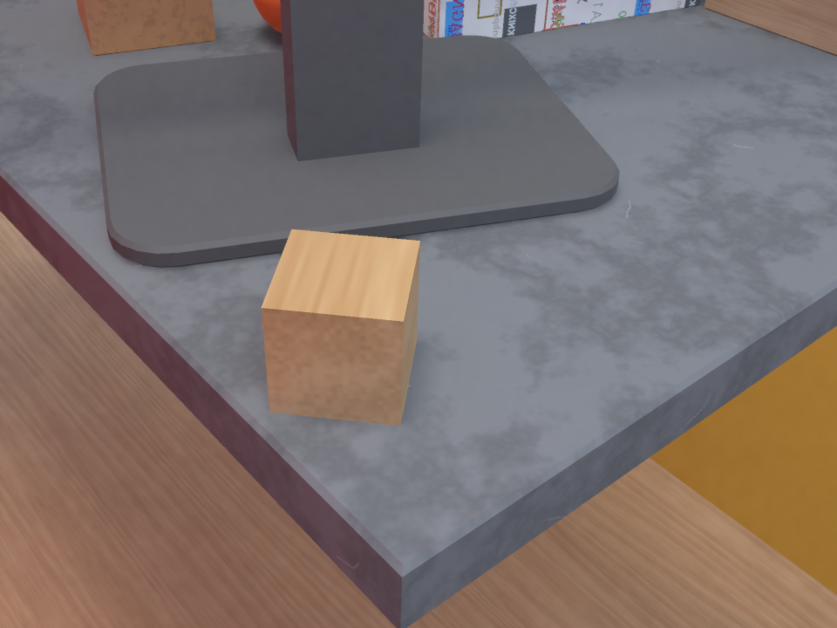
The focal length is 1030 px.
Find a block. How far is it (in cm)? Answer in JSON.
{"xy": [342, 326], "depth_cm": 31.4}
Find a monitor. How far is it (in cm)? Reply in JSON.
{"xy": [338, 139], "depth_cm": 44.8}
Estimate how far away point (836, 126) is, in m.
0.511
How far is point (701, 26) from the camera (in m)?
0.606
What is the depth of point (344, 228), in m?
0.412
